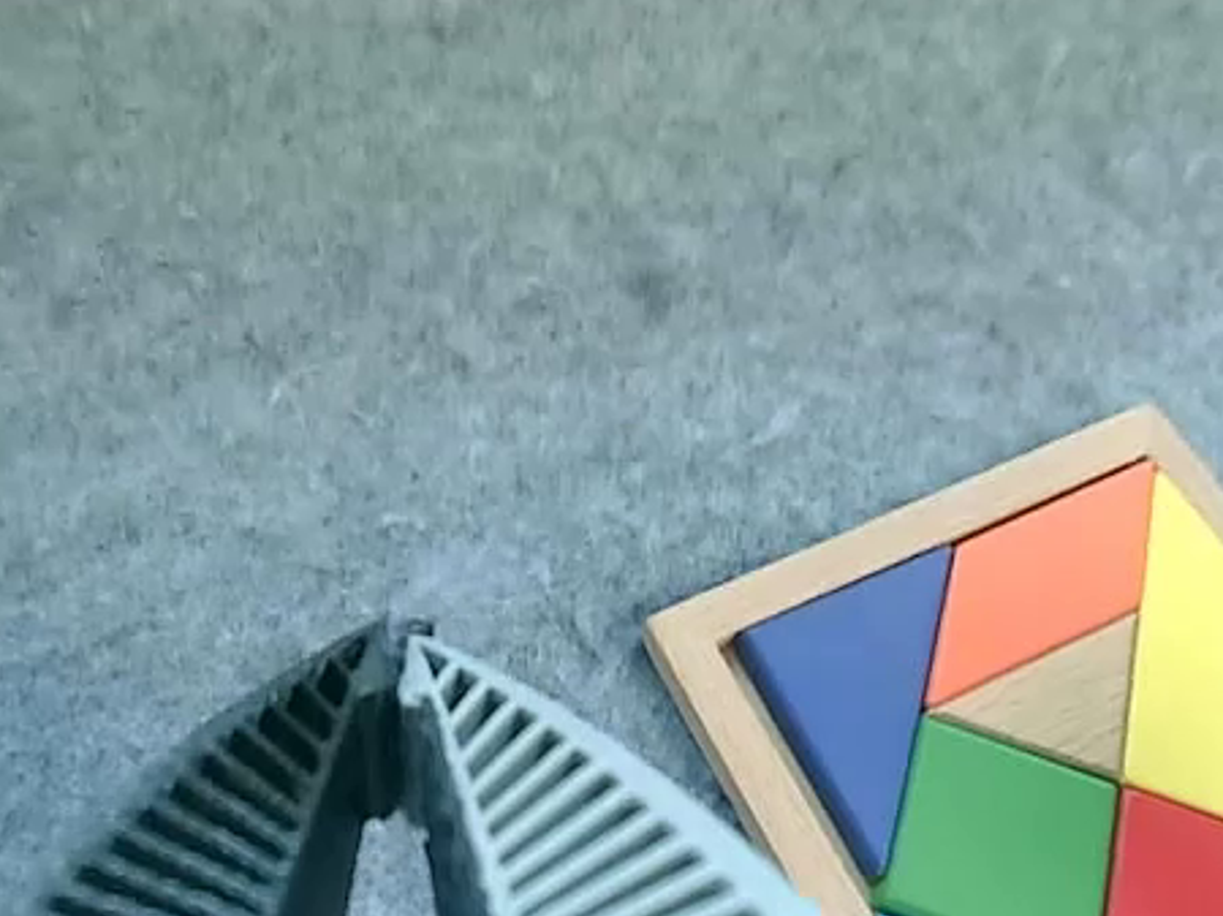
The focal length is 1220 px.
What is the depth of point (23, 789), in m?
0.219
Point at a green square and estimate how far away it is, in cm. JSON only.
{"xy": [1001, 830], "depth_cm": 21.2}
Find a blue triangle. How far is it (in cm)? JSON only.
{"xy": [838, 667], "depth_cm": 22.5}
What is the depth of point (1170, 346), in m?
0.273
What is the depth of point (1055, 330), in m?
0.274
